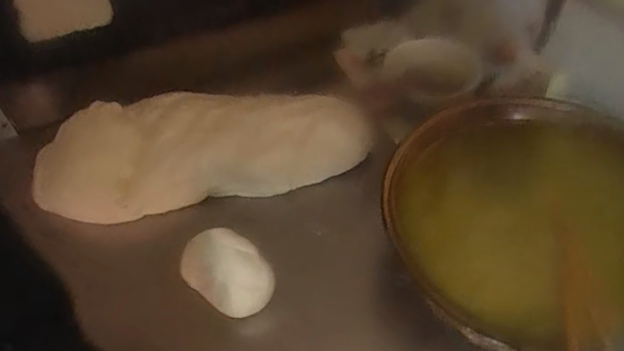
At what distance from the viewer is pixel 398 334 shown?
1.457ft

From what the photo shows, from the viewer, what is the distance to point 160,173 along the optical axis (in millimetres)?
515

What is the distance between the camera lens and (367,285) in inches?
18.39

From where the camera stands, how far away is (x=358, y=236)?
486mm

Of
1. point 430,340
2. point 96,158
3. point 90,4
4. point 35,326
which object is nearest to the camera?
point 35,326

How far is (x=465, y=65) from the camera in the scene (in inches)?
23.49

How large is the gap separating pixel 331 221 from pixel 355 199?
3.1 cm

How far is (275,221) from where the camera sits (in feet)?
1.673

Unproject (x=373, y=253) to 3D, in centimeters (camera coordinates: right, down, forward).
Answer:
(5.8, 7.3, 47.5)

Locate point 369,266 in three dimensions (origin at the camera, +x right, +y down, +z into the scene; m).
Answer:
(0.054, 0.085, 0.474)

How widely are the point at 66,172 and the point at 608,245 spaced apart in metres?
0.535

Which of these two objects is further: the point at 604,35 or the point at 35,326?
the point at 604,35

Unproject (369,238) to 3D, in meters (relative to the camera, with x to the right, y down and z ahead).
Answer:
(0.055, 0.060, 0.481)

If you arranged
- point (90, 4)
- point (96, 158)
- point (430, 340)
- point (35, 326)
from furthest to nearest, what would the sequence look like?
point (90, 4) → point (96, 158) → point (430, 340) → point (35, 326)

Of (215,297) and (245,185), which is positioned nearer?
(215,297)

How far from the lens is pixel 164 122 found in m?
0.514

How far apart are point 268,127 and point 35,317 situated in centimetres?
27.0

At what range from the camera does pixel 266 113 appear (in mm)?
512

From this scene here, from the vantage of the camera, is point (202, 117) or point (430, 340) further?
point (202, 117)

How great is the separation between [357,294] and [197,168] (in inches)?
8.02

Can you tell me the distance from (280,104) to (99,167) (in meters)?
0.193

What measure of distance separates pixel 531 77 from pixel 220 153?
33.9 centimetres

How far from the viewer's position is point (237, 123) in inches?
20.16
